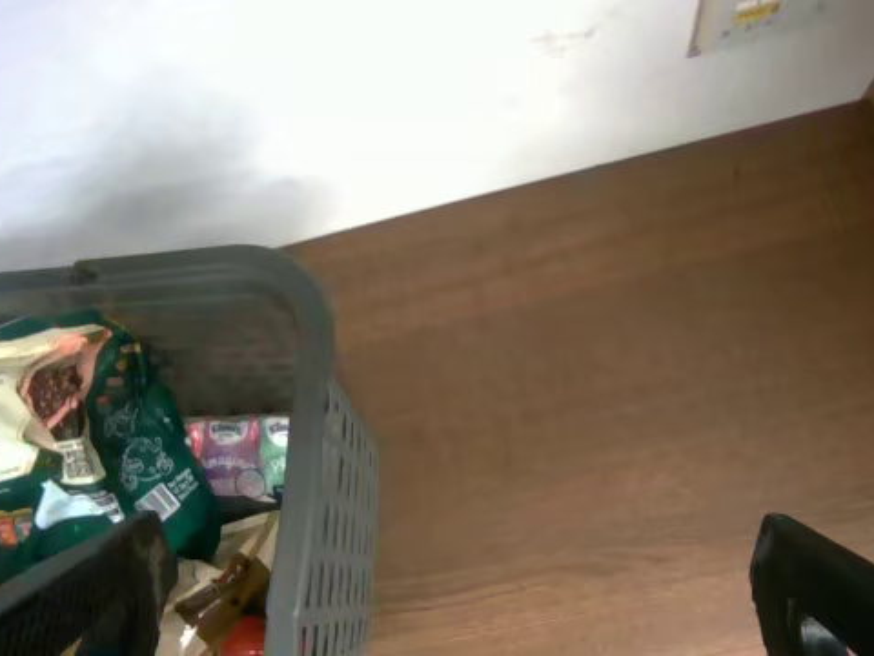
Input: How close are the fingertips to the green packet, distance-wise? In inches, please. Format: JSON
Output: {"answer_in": 17.2}
